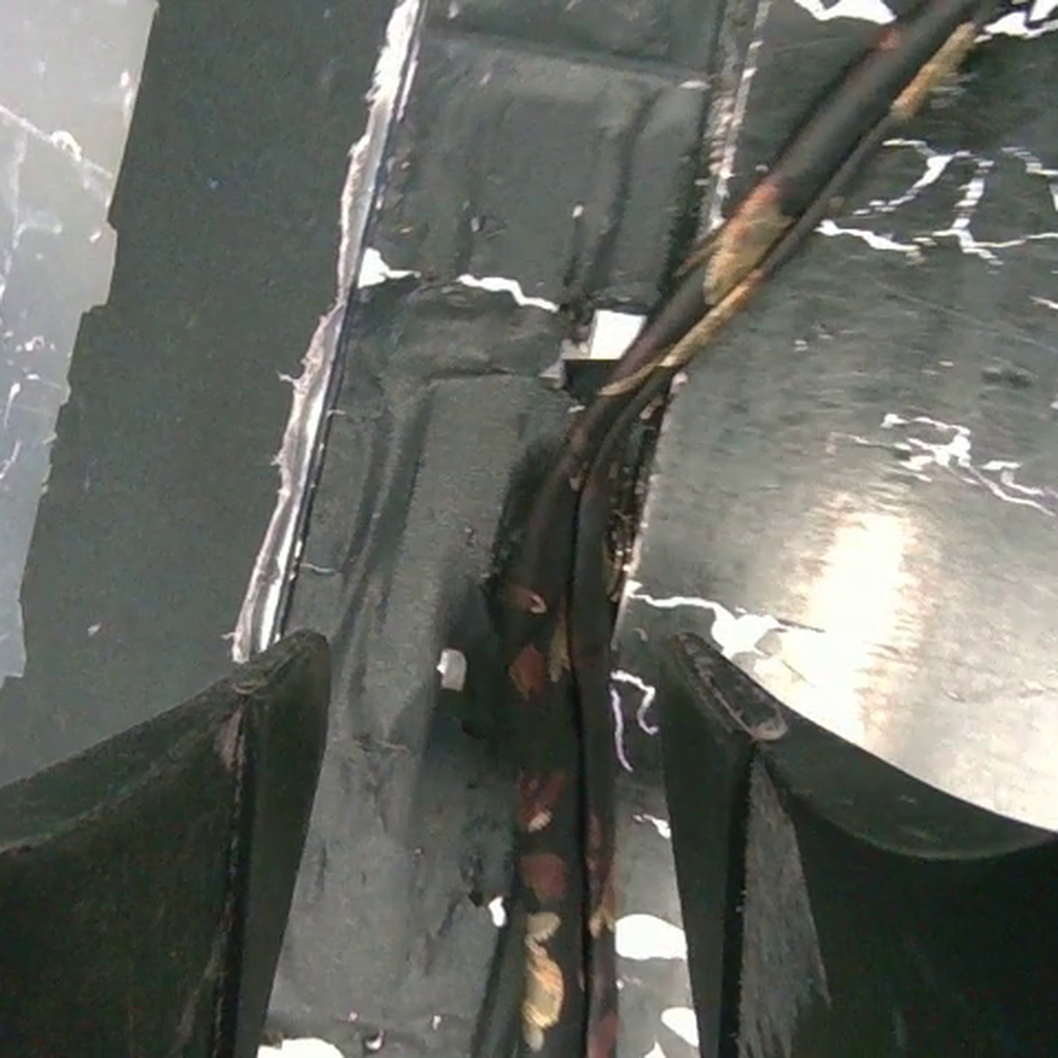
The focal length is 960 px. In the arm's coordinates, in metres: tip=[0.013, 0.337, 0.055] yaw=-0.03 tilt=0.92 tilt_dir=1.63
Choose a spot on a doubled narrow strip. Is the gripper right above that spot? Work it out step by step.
Doubled narrow strip: at (554, 662)
Spot straight below the gripper: (523, 635)
Offset right in the picture ≈ 0.006 m
Offset up in the picture ≈ -0.006 m
Picture right, in the arm's axes = (cos(yaw), sin(yaw)) = (cos(-0.03), sin(-0.03)) = (1.000, -0.030)
Picture up, in the arm's axes = (-sin(yaw), cos(yaw)) = (0.030, 1.000)
Move = offset right × picture right + offset up × picture up = 0.006 × (1.000, -0.030) + (-0.006) × (0.030, 1.000) = (0.006, -0.006) m
Goal = tip + move = (0.013, 0.337) + (0.006, -0.006) = (0.019, 0.331) m
Length of the move = √(0.006² + (-0.006)²) = 0.008 m
Lined up (within 0.02 m)? 0.008 < 0.02, so yes
